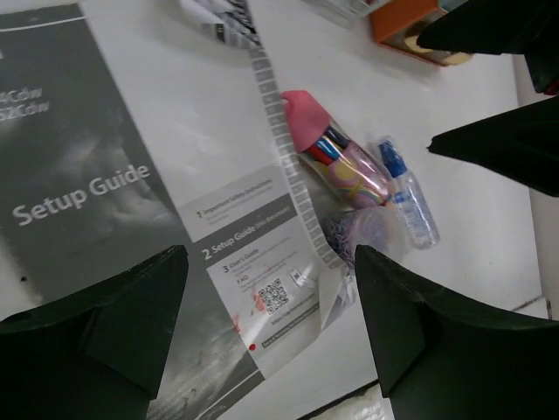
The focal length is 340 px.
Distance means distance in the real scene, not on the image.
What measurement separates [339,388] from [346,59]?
1.057 ft

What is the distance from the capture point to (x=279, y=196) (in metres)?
0.257

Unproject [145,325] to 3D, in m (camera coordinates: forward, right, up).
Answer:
(0.106, -0.042, -0.034)

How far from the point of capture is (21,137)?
0.175 m

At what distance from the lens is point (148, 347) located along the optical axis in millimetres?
108

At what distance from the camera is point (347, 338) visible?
1.038ft

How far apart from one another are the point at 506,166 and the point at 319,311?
0.159 meters

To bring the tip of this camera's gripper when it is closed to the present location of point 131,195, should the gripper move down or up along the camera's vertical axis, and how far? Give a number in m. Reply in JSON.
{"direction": "up", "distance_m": 0.028}

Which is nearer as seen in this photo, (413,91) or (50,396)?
(50,396)

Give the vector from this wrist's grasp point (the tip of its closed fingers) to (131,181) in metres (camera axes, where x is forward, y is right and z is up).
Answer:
(0.054, -0.084, 0.036)

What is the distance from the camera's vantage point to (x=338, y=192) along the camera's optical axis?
0.305 m

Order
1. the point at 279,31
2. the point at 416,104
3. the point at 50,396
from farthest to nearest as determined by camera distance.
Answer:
1. the point at 416,104
2. the point at 279,31
3. the point at 50,396

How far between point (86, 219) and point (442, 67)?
0.508 meters

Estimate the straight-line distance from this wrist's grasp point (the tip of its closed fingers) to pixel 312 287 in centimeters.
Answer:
12.6

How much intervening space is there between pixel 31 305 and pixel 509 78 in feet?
2.710

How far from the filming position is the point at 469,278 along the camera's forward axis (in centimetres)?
47.7

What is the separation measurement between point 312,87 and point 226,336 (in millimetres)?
232

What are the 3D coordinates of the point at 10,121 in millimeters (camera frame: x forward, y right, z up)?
(174, -140, 48)

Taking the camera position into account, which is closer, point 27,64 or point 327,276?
point 27,64

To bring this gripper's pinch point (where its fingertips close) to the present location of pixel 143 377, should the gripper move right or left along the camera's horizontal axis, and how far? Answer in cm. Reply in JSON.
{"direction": "left", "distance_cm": 3.7}

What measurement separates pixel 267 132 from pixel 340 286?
12.7 centimetres

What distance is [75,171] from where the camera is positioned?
7.38 inches

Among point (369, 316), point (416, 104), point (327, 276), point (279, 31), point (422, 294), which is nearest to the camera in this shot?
point (422, 294)

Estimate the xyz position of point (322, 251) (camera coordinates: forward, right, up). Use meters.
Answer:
(0.275, 0.033, -0.029)

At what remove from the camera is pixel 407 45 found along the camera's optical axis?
1.302ft

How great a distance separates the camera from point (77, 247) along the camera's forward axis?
0.185 m

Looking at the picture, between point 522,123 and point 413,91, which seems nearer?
point 522,123
